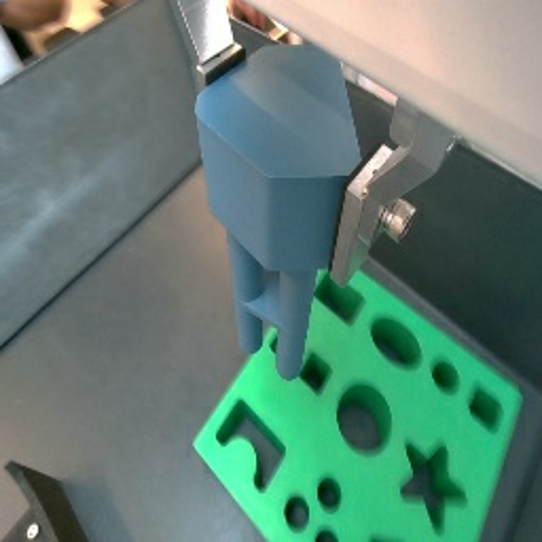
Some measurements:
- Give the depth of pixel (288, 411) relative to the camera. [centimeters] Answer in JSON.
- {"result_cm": 33.3}
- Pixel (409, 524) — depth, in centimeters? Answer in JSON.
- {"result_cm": 28.4}
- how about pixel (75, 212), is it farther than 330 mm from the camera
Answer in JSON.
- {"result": true}
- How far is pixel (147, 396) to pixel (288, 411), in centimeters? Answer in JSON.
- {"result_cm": 18.0}
